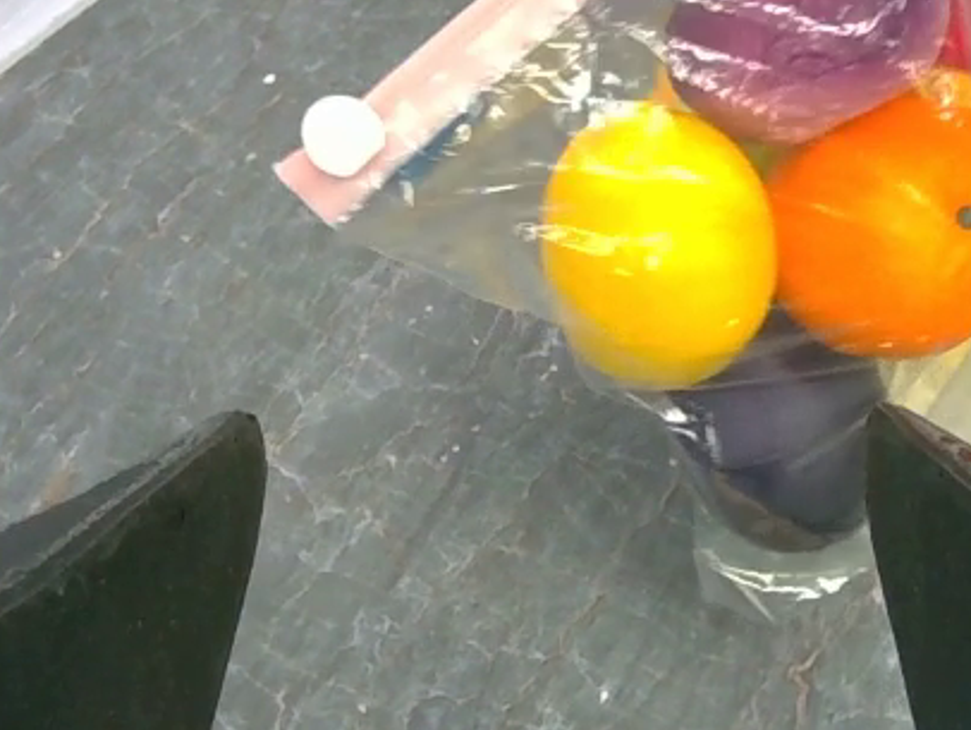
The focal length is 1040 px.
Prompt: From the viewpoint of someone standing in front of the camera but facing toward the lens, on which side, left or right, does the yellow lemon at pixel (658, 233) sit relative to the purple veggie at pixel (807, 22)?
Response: right

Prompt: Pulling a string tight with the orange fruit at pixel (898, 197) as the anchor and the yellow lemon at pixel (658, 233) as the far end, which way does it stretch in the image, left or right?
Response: left

